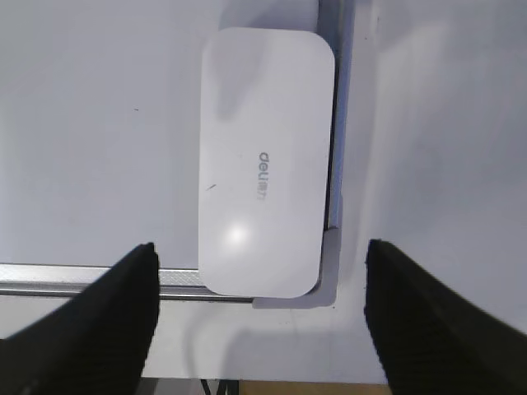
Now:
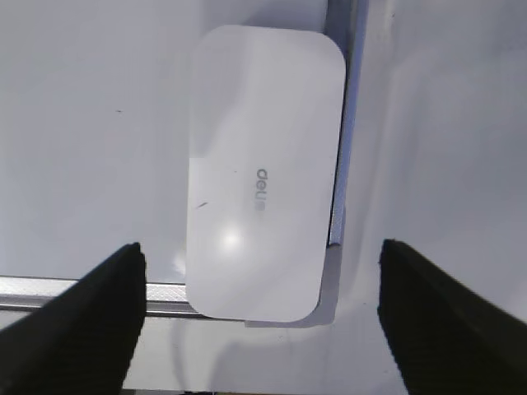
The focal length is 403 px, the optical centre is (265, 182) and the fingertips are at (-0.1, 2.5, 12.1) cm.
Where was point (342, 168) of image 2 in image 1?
[336, 151]
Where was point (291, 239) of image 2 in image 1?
[291, 217]
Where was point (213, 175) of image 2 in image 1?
[220, 160]
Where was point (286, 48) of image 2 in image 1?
[283, 45]
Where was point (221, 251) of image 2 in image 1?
[227, 233]
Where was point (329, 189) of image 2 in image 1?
[324, 170]
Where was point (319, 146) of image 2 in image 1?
[313, 130]
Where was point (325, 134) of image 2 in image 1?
[319, 119]
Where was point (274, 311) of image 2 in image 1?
[278, 287]
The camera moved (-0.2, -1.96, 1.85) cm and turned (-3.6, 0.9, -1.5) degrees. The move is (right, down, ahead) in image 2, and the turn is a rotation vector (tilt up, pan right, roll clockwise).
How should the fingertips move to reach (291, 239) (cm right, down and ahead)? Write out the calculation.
Match in image 1: (291, 217)
Lens distortion: small
Without the rotation = (291, 217) rotated by (3.6, -0.9, 1.5) degrees = (284, 192)
Shift in y = 192 - 239 = -47 px
Pixels from centre = 192 - 182 = 10 px
Depth = (focal length * move down - pixels from centre * move ahead) / shift = (403 * (-1.96) - 10 * 1.85) / (-47) = (-789.88 - 18.5) / (-47) = -808.38 / (-47) = 17.2 cm
Right of the camera = (x - centre x) * depth / focal length = (291 - 265) * 17.2 / 403 = 1.1 cm
Down from the camera = (y - centre y) * depth / focal length = (239 - 182) * 17.2 / 403 = 2.4 cm
Offset = (right, down, depth) - fingertips = (1.1, 2.4, 17.2) - (-0.1, 2.5, 12.1) = (1.2, -0.1, 5.1) cm
Between the fingers? no
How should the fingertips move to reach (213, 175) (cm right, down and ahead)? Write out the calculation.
Match in image 1: (220, 160)
Lens distortion: small
Without the rotation = (220, 160) rotated by (3.6, -0.9, 1.5) degrees = (214, 133)
Shift in y = 133 - 175 = -42 px
Pixels from centre = 133 - 182 = -49 px
Depth = (focal length * move down - pixels from centre * move ahead) / shift = (403 * (-1.96) - (-49) * 1.85) / (-42) = (-789.88 - (-90.65)) / (-42) = -699.23 / (-42) = 16.6 cm
Right of the camera = (x - centre x) * depth / focal length = (213 - 265) * 16.6 / 403 = -2.1 cm
Down from the camera = (y - centre y) * depth / focal length = (175 - 182) * 16.6 / 403 = -0.3 cm
Offset = (right, down, depth) - fingertips = (-2.1, -0.3, 16.6) - (-0.1, 2.5, 12.1) = (-2.0, -2.8, 4.5) cm
Between the fingers? no
